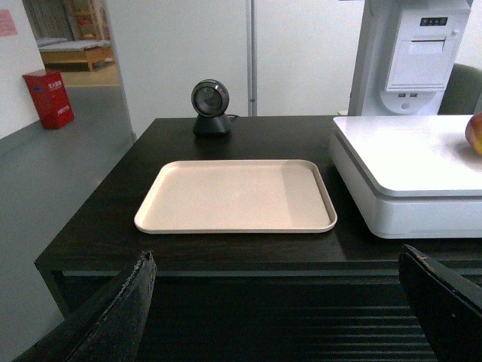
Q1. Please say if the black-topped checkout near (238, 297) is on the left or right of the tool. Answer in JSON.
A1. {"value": "left"}

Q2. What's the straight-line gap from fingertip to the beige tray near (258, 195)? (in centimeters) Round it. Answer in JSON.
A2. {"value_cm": 42}

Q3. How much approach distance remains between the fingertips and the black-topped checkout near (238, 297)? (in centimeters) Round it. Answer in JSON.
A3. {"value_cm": 20}

